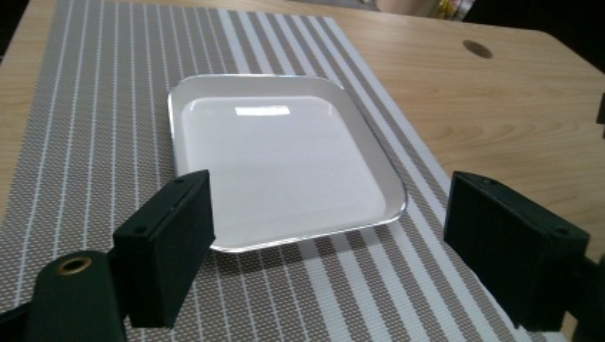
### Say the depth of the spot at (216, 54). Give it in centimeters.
about 29.2 cm

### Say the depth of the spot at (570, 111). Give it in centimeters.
about 40.5 cm

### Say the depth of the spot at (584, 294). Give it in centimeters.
about 6.2 cm

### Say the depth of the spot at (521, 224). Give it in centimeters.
about 6.9 cm

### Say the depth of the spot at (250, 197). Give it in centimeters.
about 20.3 cm

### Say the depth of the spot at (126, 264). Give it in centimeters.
about 6.5 cm

